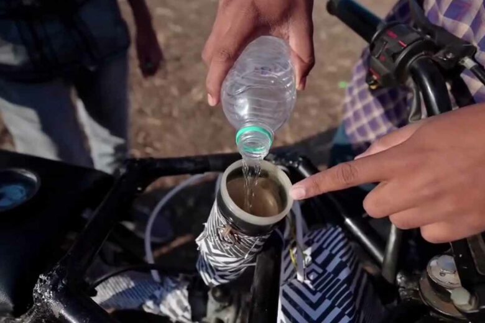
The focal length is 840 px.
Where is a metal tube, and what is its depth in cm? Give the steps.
Pixel: (267, 282)
Endpoints: (261, 322), (273, 233)
Size in pixels = √((273 - 261)² + (322 - 233)²) = 90 px
Actual size ≈ 8.4 cm
Depth = focal length × actual size / size in pixels = 840 × 8.4 / 90 = 78.4 cm
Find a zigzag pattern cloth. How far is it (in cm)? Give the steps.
Pixel: (225, 250)
Endpoints: (219, 284), (228, 221)
Size in pixels = √((228 - 219)² + (284 - 221)²) = 64 px
Actual size ≈ 5.9 cm
Depth = focal length × actual size / size in pixels = 840 × 5.9 / 64 = 77.4 cm
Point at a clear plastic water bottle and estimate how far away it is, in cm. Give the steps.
Pixel: (260, 94)
Endpoints: (249, 158), (270, 36)
Size in pixels = √((270 - 249)² + (158 - 36)²) = 124 px
Actual size ≈ 13.0 cm
Depth = focal length × actual size / size in pixels = 840 × 13.0 / 124 = 88.1 cm
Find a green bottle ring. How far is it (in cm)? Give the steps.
Pixel: (256, 130)
Endpoints: (235, 135), (272, 138)
Size in pixels = √((272 - 235)² + (138 - 135)²) = 37 px
Actual size ≈ 3.4 cm
Depth = focal length × actual size / size in pixels = 840 × 3.4 / 37 = 77.2 cm
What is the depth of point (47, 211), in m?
0.863
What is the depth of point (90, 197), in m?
0.898
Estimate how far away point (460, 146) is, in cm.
67.4
